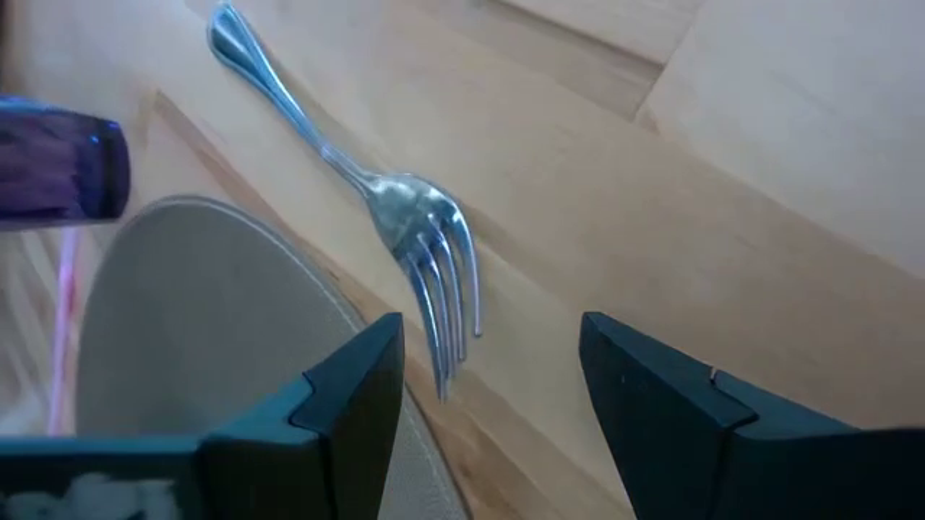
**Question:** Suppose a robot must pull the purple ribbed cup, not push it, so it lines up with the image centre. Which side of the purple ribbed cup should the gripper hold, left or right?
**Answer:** right

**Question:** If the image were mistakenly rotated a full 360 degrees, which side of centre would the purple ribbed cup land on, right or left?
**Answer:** left

